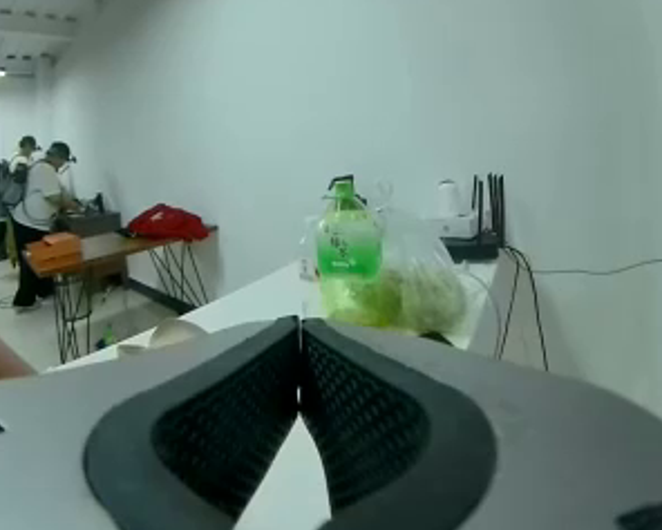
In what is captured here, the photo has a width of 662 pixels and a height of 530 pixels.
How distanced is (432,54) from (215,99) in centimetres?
120.3

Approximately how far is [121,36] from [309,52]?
6.745ft

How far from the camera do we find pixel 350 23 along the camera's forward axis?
108.1cm

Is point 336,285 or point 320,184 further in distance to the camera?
point 320,184

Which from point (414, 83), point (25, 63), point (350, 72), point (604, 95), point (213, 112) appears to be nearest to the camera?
point (604, 95)

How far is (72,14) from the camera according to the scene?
7.645 feet

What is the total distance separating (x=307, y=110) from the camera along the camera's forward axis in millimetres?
1334

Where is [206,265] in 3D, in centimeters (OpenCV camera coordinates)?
(-78.3, 2.6, 211.3)

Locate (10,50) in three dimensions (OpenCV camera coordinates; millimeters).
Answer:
(-4362, -2494, 2727)

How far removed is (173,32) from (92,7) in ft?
6.048

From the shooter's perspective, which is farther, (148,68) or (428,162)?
(148,68)

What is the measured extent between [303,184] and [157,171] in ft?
4.389

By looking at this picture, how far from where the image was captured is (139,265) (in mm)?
2751

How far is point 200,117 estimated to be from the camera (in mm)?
1735

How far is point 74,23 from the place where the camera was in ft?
8.242

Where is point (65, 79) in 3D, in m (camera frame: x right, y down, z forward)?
(-3.310, -2.051, 2.985)

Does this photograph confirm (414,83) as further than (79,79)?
No

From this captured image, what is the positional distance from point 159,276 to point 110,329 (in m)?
0.550

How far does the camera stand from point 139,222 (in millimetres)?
1821

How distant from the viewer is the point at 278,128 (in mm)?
1449

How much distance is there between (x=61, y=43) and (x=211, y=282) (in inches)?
154.01

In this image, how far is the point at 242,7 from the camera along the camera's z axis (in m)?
1.315

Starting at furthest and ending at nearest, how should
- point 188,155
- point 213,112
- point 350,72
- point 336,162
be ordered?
point 188,155
point 213,112
point 336,162
point 350,72
